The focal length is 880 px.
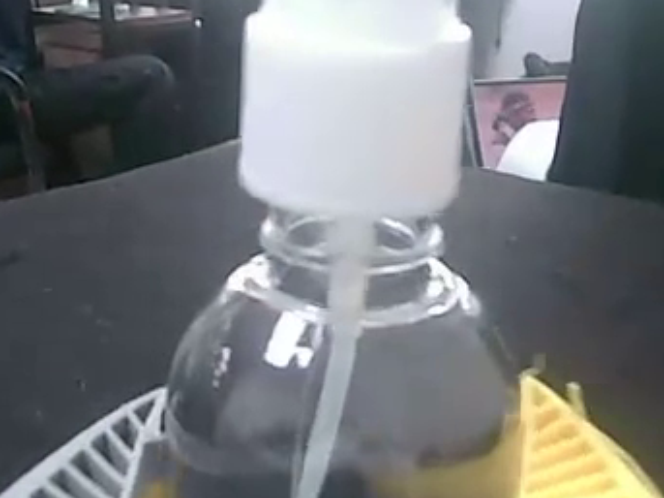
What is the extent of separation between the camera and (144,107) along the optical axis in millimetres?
2071

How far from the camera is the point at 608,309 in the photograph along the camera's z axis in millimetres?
312

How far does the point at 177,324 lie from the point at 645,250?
0.19 metres

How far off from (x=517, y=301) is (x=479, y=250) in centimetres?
4.5

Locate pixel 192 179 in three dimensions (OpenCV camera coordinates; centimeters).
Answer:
(-7.2, -3.6, 45.3)

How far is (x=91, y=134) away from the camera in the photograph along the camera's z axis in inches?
81.34

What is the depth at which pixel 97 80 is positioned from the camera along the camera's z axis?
1992mm

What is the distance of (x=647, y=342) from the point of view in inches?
11.40

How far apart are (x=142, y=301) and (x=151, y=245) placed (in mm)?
54

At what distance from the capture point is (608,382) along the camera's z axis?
10.41 inches

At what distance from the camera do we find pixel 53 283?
0.33 m

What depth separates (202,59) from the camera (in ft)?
7.82

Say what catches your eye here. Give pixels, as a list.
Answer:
- clear plastic bottle (326,452)

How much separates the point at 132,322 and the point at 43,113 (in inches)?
68.71

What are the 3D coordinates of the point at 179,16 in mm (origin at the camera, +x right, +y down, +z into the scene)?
(-408, -620, 2328)
